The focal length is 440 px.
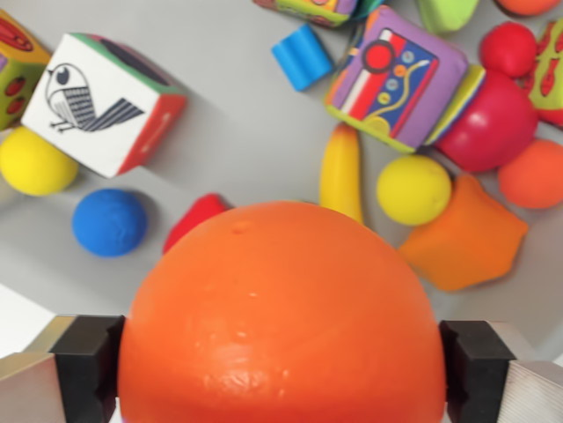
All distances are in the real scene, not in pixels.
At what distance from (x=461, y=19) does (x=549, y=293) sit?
0.23 metres

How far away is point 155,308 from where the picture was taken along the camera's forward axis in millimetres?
88

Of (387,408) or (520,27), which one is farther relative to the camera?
(520,27)

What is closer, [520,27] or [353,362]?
[353,362]

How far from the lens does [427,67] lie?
0.32 metres

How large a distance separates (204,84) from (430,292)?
302mm

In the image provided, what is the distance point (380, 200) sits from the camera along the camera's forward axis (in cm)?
39.6

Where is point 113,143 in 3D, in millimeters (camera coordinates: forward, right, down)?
(336, -131, -52)

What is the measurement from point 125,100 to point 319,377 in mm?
301

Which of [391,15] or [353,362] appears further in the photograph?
[391,15]

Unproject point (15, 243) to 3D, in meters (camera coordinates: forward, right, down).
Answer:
(0.393, -0.238, 0.027)

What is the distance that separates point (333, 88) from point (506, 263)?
8.69 inches

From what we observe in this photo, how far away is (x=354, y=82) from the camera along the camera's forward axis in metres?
0.32

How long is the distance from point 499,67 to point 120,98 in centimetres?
29.6

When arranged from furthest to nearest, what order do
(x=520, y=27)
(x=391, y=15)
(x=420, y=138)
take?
(x=520, y=27) > (x=420, y=138) > (x=391, y=15)

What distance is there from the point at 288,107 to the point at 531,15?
8.69 inches

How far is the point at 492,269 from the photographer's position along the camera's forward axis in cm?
40.0

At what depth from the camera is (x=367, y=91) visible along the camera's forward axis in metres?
0.33

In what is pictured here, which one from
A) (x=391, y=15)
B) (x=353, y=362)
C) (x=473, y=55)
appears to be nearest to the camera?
(x=353, y=362)

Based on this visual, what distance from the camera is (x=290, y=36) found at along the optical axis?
35.7 cm

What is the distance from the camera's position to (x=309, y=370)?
76 mm

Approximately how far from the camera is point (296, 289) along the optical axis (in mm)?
82

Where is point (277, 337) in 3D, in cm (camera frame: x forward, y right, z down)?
(7.8, -0.2, 2.2)
